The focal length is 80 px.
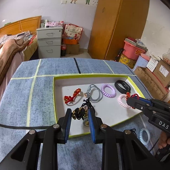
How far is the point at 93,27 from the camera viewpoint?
1312 millimetres

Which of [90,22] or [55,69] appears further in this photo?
[90,22]

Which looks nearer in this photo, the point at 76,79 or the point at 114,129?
the point at 114,129

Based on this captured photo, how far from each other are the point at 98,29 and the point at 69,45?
62.9cm

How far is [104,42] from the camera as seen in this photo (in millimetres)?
1029

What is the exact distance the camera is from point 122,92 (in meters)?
0.249

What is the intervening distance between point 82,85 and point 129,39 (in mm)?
1086

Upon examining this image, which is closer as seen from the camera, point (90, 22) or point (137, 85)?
point (137, 85)

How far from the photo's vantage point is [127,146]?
0.150 feet

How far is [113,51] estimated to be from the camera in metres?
1.029

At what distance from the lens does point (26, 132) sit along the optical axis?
0.109 metres

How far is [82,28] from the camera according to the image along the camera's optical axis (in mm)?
1266

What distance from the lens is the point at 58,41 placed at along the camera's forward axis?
1079mm

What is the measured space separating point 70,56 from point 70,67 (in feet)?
4.230

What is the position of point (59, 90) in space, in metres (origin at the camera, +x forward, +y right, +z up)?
(0.212, -0.068, -0.013)

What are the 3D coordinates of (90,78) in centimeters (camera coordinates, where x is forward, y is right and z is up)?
(24.3, 1.7, 2.0)

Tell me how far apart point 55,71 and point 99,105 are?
0.184 metres
